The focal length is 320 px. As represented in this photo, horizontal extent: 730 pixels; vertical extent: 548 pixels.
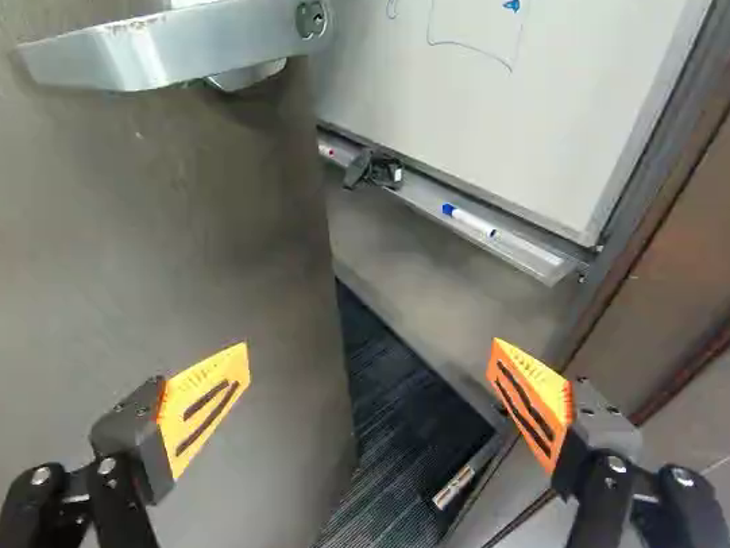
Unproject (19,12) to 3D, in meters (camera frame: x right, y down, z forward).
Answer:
(-0.145, -0.110, 0.126)

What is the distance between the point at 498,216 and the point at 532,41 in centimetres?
26.6

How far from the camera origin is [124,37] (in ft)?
0.385

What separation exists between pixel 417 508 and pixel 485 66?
38.58 inches

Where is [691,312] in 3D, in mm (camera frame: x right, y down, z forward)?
(155, 18, 151)

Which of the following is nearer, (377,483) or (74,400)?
(74,400)

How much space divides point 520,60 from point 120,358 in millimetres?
587

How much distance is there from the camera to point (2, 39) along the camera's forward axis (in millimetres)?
124

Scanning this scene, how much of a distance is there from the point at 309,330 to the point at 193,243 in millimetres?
222

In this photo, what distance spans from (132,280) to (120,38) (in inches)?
5.55

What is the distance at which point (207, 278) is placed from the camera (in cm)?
25.8

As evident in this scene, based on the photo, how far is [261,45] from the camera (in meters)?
0.158

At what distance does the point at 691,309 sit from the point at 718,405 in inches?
1.96

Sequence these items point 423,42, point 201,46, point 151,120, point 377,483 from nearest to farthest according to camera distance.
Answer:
point 201,46 < point 151,120 < point 423,42 < point 377,483

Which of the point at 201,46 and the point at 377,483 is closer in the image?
the point at 201,46

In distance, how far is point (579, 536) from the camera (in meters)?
0.084

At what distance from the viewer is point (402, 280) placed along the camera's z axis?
1043 mm

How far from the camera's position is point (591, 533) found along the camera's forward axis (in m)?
0.084

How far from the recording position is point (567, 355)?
23.3cm

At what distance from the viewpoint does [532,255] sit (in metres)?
0.533

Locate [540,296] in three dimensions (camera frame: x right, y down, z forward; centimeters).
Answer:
(35.9, 4.6, 66.3)

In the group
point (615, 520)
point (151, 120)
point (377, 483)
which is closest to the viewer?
point (615, 520)
